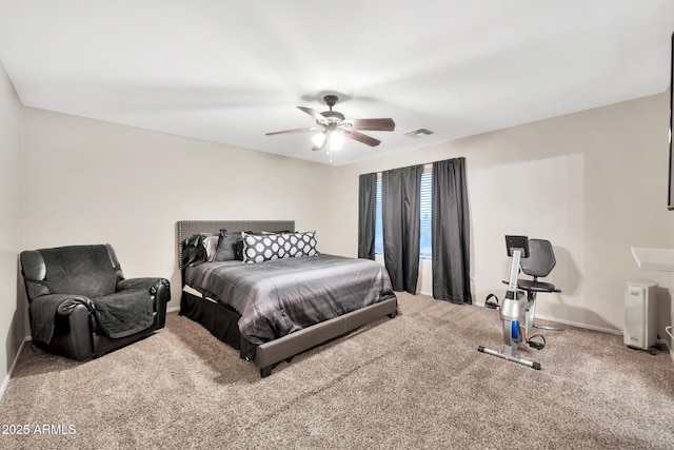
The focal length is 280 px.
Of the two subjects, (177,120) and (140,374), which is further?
(177,120)

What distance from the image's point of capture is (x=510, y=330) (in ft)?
8.11

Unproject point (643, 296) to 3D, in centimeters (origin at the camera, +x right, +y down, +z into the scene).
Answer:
(280, 65, 259)

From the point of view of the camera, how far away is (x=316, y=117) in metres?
2.66

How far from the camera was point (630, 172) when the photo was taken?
9.53ft

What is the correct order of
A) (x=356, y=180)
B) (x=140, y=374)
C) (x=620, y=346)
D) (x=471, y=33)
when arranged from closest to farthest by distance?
(x=471, y=33) < (x=140, y=374) < (x=620, y=346) < (x=356, y=180)

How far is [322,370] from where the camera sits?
2322 mm

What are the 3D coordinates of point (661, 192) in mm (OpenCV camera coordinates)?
(3162, -318, 2764)

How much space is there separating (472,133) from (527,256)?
2.12 metres

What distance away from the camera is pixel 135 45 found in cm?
199

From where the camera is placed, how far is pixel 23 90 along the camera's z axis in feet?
8.47

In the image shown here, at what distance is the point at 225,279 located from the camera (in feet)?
9.61

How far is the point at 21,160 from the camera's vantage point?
2.85 metres

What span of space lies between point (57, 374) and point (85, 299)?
0.57 metres

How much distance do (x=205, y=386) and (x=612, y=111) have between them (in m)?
4.65

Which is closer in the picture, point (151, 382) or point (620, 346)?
point (151, 382)

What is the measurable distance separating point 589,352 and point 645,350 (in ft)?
1.67

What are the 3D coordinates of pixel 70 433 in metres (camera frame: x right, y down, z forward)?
(-1.53, 1.20, 1.63)

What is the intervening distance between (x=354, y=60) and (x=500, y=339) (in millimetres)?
2965

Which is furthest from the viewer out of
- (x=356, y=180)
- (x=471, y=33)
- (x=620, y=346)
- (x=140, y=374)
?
(x=356, y=180)

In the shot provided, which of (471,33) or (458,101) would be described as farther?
(458,101)

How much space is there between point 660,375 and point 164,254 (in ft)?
17.0

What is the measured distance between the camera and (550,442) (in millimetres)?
1568
